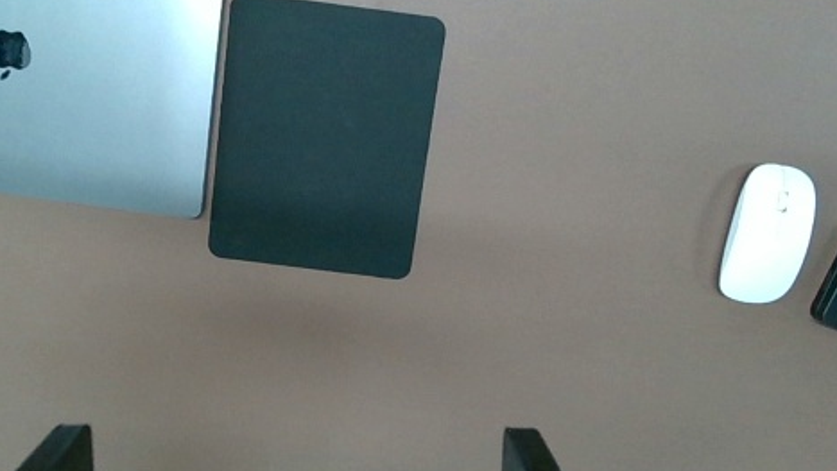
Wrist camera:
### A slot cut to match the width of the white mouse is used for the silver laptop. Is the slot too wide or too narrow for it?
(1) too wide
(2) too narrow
(2) too narrow

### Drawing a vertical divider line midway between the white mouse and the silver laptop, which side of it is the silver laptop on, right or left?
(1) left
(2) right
(1) left

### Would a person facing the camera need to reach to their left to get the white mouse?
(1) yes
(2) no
(1) yes

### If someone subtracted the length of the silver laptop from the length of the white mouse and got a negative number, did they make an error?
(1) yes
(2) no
(2) no

